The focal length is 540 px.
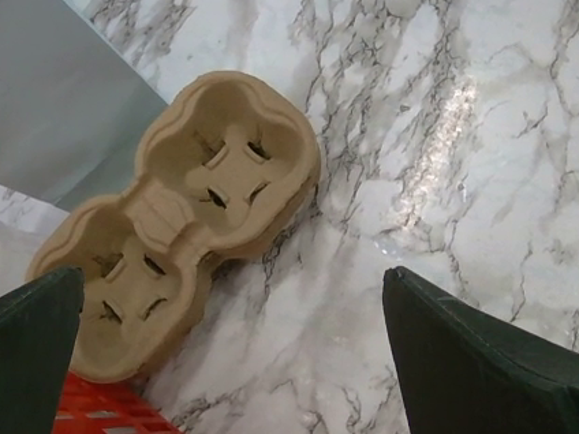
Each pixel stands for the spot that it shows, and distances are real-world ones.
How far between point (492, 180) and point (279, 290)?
0.537ft

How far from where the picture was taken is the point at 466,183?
1.224 ft

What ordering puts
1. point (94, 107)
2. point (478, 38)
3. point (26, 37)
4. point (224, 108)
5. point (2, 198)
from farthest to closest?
point (2, 198) > point (478, 38) > point (224, 108) > point (94, 107) > point (26, 37)

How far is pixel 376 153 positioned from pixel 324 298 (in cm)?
11.0

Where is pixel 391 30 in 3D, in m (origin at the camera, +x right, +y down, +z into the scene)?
(0.077, -0.141, 0.410)

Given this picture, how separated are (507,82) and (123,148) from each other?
0.905 feet

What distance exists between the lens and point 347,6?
422 mm

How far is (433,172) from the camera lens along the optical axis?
37.9cm

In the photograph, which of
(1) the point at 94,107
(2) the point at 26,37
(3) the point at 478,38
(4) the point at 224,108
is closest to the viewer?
(2) the point at 26,37

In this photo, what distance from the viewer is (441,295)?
0.12 m

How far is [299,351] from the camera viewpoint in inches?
14.53

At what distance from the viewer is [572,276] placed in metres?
0.35

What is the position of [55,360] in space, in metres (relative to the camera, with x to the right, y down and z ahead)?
(-0.057, 0.035, 0.126)

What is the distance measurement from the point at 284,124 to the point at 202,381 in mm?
189

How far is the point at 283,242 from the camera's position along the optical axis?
0.39 meters

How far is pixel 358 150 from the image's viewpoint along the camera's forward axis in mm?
393

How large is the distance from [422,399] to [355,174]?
280mm

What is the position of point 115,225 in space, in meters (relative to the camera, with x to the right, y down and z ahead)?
(-0.118, 0.006, 0.357)

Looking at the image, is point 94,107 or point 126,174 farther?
point 126,174

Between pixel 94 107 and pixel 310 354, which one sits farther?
pixel 310 354

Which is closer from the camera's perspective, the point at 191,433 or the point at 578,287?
the point at 578,287

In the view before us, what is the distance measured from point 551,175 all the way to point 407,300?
0.28 metres

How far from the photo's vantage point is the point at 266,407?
1.196 ft
